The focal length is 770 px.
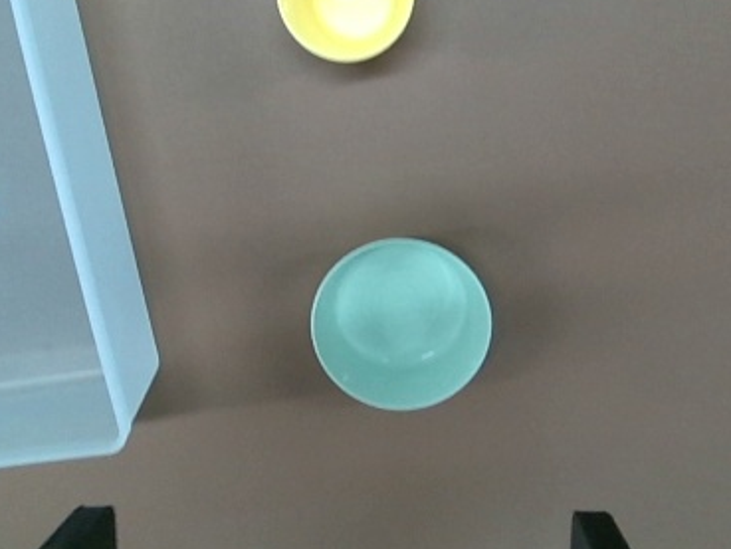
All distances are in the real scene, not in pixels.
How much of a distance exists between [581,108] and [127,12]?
308 mm

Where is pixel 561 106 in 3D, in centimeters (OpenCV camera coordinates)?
(13.2, -11.4, 50.8)

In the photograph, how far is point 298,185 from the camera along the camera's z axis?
0.53m

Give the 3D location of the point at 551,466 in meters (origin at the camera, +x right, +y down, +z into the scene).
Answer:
(0.142, 0.146, 0.586)

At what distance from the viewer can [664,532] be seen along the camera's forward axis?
598mm

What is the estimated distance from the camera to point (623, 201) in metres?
0.53

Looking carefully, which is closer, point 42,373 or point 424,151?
point 424,151

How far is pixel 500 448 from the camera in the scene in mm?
583

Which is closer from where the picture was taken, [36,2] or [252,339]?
[36,2]

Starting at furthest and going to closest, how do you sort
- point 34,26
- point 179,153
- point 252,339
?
1. point 252,339
2. point 179,153
3. point 34,26

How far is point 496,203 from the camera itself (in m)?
0.53

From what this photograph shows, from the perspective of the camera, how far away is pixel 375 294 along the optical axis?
552 millimetres

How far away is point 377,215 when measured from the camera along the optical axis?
0.53 m

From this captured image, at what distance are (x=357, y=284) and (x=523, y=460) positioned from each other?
187 mm

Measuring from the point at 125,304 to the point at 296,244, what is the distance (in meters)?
0.12

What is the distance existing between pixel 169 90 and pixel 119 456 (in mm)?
279

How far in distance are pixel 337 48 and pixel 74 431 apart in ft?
0.97

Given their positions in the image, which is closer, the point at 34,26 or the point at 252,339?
the point at 34,26

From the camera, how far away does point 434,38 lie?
1.635 feet

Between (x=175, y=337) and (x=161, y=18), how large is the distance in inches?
8.80

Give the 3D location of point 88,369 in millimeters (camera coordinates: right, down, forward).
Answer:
(-203, 69, 575)

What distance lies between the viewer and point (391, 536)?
60.8cm

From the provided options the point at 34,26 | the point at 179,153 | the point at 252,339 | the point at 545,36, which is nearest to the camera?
the point at 34,26
